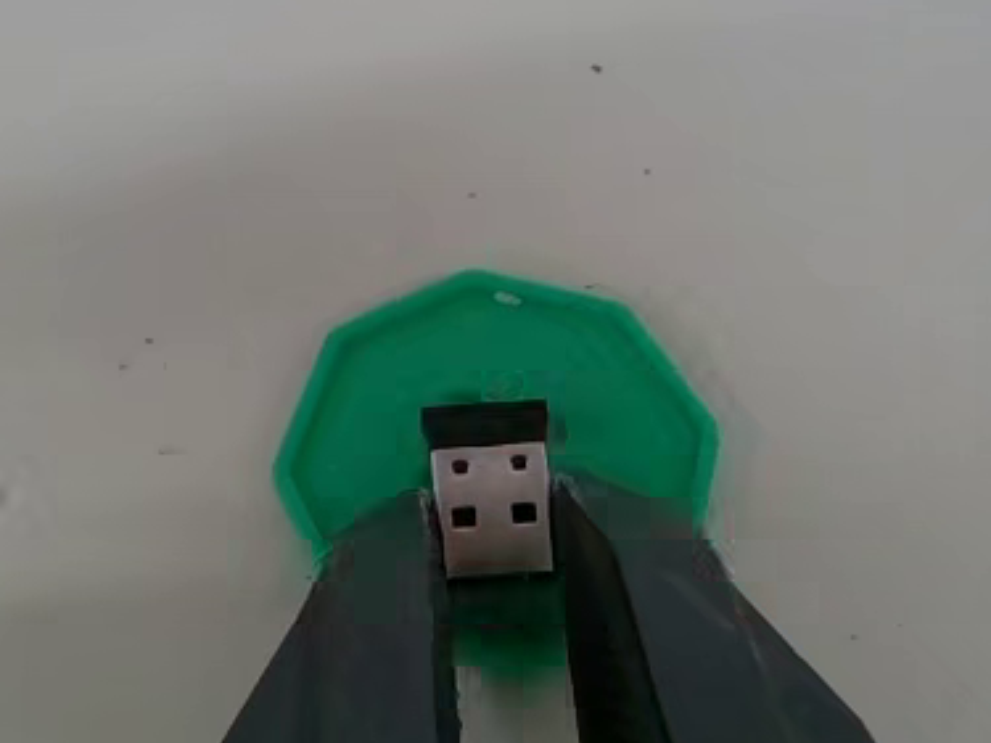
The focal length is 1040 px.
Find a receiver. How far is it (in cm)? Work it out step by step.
Location: (498, 508)
Opposite edges: (482, 402), (495, 574)
Span in pixels = sqrt((495 - 482)^2 + (574 - 402)^2) = 172 px
Physical span: about 1.7 cm
Depth = focal length * physical span / span in pixels = 1040 * 1.7 / 172 = 10.3 cm
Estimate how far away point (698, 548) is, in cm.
7.8
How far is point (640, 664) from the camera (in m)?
0.07
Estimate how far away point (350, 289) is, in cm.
12.9
